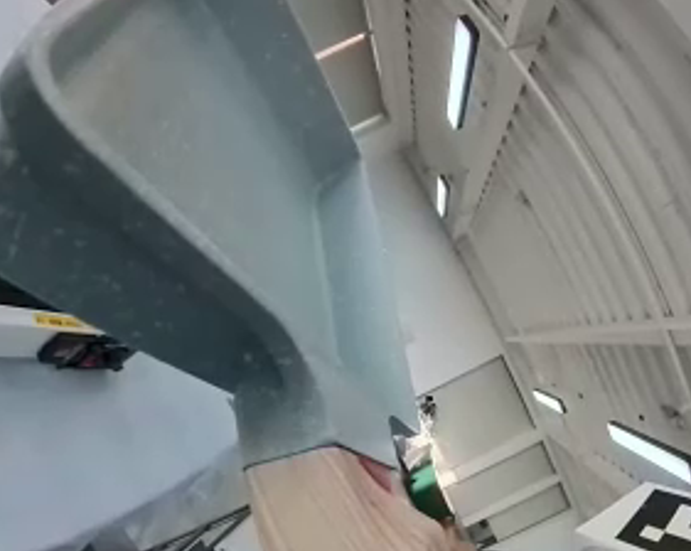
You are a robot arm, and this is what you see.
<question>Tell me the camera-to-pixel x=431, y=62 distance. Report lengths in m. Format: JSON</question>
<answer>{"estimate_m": 4.06}</answer>
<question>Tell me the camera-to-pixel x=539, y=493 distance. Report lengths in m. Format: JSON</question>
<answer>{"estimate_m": 4.49}</answer>
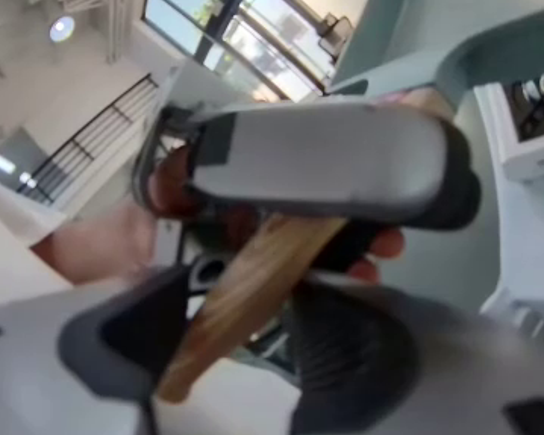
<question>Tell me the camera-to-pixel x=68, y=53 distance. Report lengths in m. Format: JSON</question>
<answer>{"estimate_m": 3.46}</answer>
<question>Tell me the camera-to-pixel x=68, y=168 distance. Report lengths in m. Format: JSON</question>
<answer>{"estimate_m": 3.80}</answer>
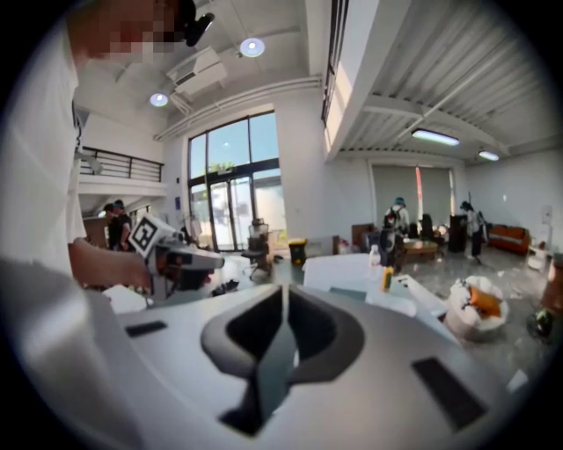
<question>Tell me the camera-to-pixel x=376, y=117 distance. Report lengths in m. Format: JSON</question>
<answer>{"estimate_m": 1.54}</answer>
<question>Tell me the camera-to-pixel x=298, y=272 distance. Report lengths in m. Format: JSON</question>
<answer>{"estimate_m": 2.58}</answer>
